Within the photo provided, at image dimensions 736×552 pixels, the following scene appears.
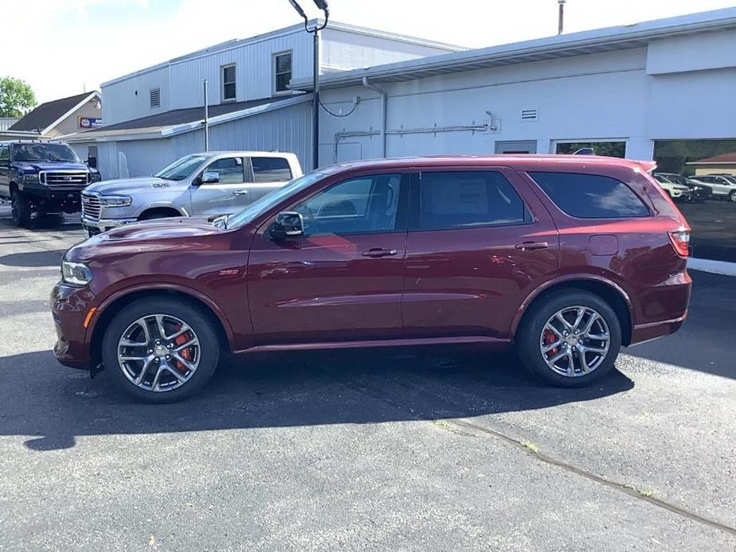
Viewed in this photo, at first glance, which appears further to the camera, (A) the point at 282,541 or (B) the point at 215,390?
(B) the point at 215,390

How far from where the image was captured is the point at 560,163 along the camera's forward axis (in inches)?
211

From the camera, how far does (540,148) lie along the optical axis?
12.7 m

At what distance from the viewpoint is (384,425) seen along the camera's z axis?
4539mm

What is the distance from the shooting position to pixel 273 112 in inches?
737

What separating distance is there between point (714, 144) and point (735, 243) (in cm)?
157

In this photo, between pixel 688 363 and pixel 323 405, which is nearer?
pixel 323 405

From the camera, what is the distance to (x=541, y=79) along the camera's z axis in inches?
495

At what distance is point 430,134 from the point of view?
14.9m

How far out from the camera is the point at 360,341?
5.07 m

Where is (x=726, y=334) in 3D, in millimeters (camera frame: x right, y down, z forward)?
(3789, 619, 7059)

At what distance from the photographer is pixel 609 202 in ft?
17.5

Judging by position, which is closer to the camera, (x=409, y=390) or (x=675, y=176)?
(x=409, y=390)

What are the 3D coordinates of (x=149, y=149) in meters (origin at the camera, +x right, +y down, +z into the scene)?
(-6.62, -3.83, 20.27)

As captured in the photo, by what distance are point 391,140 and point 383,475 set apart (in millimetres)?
12908

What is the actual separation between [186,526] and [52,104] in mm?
53895

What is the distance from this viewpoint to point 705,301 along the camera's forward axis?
868 cm

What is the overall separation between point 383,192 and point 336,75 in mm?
12081

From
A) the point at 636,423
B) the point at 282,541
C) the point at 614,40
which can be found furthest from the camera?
the point at 614,40

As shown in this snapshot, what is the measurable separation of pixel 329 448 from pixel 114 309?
6.35 ft

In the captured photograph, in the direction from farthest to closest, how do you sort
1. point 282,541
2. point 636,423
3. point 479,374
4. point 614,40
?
1. point 614,40
2. point 479,374
3. point 636,423
4. point 282,541

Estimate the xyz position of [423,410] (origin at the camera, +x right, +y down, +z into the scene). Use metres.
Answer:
(0.40, 0.97, 4.79)

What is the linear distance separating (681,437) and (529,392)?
3.76 feet
